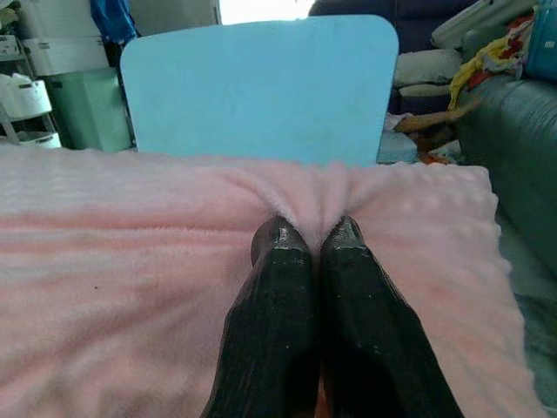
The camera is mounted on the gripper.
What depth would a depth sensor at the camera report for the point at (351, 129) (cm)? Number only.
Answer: 43.8
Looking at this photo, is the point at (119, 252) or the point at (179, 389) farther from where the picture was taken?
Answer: point at (119, 252)
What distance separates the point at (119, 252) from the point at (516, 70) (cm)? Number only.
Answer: 146.5
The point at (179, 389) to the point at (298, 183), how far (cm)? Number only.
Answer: 6.5
